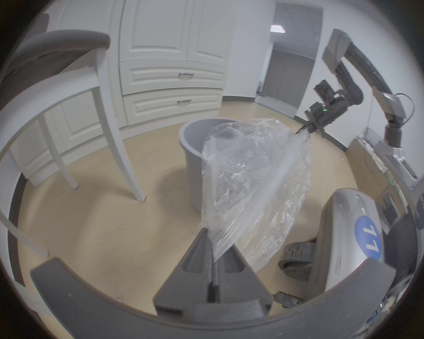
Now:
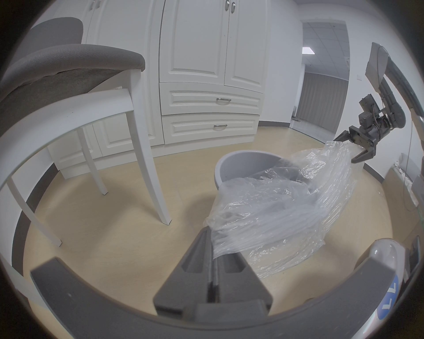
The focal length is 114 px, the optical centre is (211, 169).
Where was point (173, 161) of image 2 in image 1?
[139, 141]
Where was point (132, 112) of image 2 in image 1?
[98, 88]
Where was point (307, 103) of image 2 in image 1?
[273, 79]
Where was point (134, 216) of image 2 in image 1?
[109, 201]
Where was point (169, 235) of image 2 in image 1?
[147, 211]
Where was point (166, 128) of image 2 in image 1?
[129, 108]
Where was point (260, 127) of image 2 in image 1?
[225, 102]
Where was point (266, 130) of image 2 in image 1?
[231, 105]
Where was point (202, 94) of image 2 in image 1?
[163, 70]
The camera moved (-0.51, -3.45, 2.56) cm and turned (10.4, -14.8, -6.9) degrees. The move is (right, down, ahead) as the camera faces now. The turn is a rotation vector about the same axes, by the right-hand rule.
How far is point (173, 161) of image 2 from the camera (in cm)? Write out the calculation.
Match in image 1: (139, 141)
Lens distortion: too large to triangulate
Depth ≈ 68.9 cm
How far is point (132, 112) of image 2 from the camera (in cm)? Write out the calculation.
Match in image 1: (98, 88)
Lens distortion: too large to triangulate
Depth ≈ 15.5 cm
